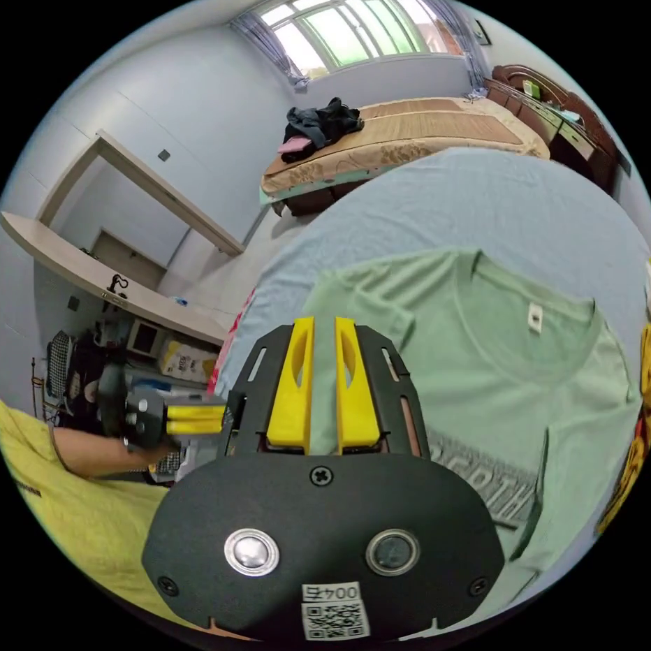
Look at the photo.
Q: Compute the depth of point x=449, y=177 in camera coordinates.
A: 31.1 cm.
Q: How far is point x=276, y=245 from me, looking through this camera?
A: 212.6 cm.
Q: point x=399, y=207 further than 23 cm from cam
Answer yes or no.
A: Yes.
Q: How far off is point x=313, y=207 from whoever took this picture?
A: 193.8 cm.
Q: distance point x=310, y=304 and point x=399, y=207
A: 27.3 cm.
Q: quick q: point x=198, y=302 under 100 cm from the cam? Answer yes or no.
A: No.
